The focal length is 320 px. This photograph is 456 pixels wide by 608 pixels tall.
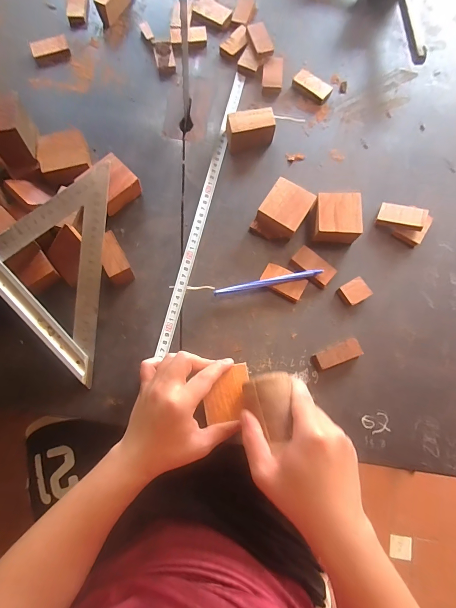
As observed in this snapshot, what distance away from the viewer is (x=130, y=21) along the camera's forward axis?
54.1 centimetres

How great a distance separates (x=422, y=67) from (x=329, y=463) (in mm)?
594

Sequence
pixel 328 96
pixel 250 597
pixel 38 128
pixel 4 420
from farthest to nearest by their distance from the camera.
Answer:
pixel 4 420, pixel 328 96, pixel 38 128, pixel 250 597

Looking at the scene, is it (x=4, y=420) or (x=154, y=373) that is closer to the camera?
(x=154, y=373)

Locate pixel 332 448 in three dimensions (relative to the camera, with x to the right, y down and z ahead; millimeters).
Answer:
(87, 125, 271)

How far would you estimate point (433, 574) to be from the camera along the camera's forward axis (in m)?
1.086

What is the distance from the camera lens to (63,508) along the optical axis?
11.63 inches

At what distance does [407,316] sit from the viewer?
427 mm

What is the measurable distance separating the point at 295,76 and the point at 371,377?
1.463 feet

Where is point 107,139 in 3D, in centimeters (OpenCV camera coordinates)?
(-17.4, -22.9, 47.0)

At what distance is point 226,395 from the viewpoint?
1.144 ft

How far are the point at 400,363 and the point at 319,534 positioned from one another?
229 mm

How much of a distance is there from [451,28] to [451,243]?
0.366 m

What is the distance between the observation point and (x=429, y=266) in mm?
453

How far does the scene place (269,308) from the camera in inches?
16.28

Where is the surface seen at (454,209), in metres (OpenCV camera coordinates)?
(0.300, -0.121, 0.484)

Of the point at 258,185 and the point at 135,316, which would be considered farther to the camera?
the point at 258,185

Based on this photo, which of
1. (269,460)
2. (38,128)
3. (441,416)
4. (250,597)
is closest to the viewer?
(269,460)

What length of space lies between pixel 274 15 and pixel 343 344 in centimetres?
53.2

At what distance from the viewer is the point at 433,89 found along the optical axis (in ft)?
1.799

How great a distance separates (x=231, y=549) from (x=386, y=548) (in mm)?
1032

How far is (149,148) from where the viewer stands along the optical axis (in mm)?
474

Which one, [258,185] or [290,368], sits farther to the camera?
[258,185]
